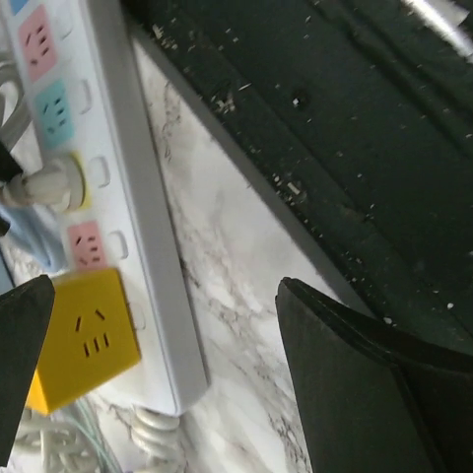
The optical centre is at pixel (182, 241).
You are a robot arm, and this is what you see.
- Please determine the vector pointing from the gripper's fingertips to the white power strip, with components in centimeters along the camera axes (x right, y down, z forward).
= (-5.2, -11.9, 5.7)
